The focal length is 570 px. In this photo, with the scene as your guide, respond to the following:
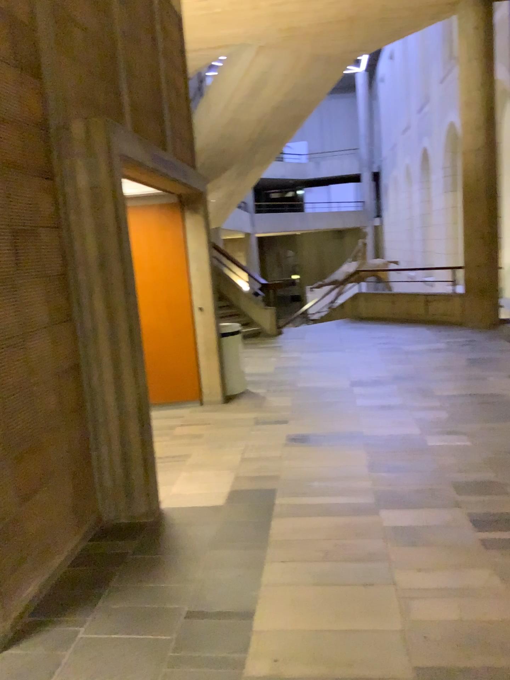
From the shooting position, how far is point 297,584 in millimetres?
2533

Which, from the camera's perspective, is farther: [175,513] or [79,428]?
[175,513]

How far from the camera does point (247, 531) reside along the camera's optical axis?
121 inches

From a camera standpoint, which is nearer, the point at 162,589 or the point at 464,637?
the point at 464,637

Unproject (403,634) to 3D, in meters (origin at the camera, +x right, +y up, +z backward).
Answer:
(0.58, -1.16, -2.17)

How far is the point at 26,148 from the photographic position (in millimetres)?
2697

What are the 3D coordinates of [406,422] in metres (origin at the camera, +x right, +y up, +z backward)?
(1.24, -0.73, -4.60)

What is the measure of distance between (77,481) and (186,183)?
8.53 feet

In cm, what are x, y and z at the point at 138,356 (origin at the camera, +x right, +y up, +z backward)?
(-66, -13, -323)

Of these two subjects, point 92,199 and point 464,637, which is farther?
point 92,199

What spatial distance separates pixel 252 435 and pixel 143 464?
146 centimetres

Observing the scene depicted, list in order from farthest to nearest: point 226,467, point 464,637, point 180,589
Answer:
point 226,467, point 180,589, point 464,637

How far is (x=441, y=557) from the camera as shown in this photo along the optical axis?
265cm

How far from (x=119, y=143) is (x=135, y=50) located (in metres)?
1.48

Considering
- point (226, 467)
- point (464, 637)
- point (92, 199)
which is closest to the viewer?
point (464, 637)

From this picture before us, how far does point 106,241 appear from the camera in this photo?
3.11 m

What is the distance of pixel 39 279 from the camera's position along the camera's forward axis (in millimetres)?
2771

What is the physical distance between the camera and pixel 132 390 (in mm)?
3217

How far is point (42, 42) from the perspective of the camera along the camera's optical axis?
2.87 meters

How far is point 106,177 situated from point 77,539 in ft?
6.37

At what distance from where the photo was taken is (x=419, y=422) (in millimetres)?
4559

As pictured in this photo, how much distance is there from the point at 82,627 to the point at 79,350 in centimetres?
141

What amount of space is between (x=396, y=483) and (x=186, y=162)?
2.92 metres
